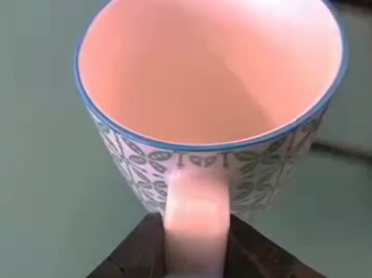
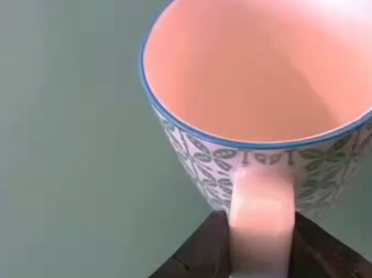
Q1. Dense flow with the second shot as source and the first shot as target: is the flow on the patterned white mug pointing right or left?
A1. left

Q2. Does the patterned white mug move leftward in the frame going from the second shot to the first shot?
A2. yes

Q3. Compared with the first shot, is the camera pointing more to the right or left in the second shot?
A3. left

